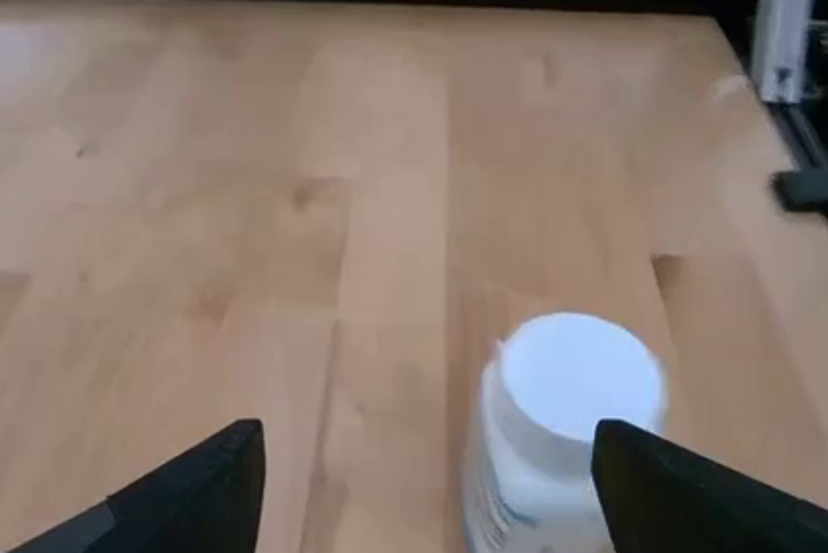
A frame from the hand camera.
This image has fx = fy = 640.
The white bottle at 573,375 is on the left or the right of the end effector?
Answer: Right, no doubt.
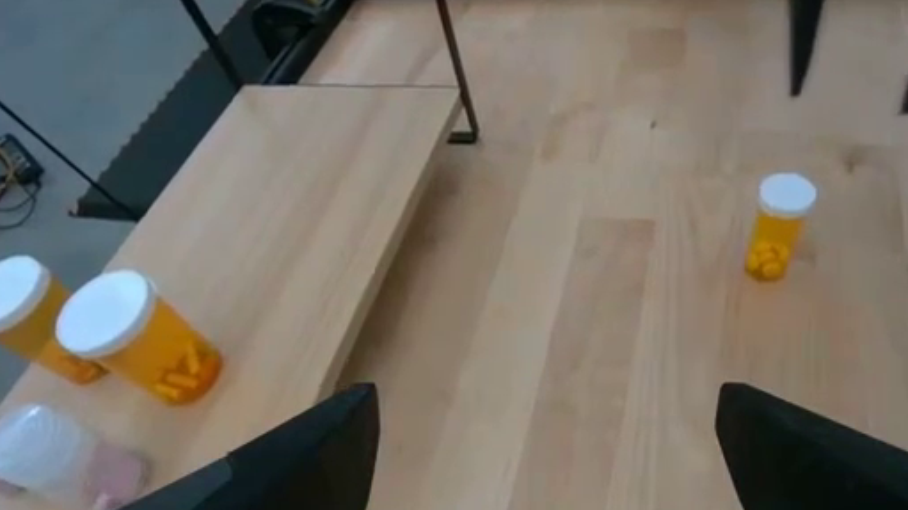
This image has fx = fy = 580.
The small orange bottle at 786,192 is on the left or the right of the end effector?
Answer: Right, no doubt.
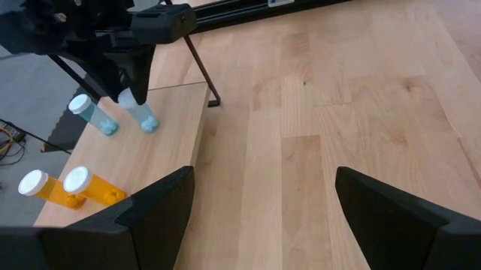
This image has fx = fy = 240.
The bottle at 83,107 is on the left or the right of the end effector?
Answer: Left, no doubt.
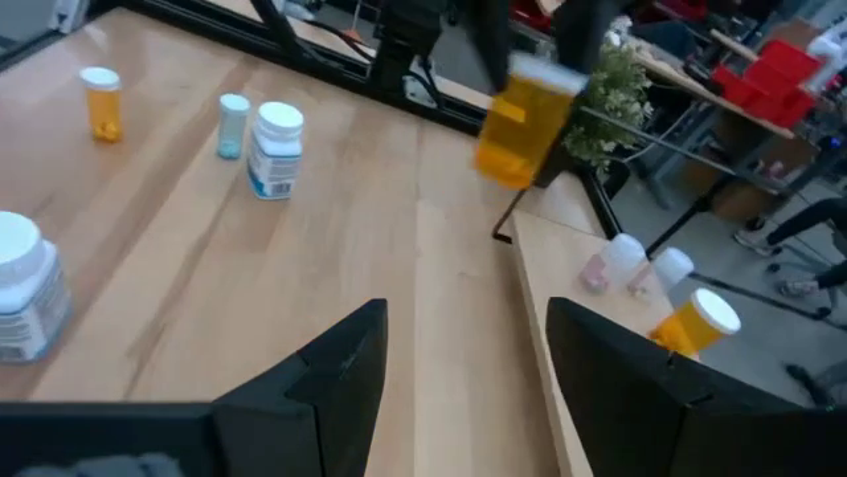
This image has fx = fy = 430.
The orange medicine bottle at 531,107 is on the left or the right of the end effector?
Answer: Right, no doubt.
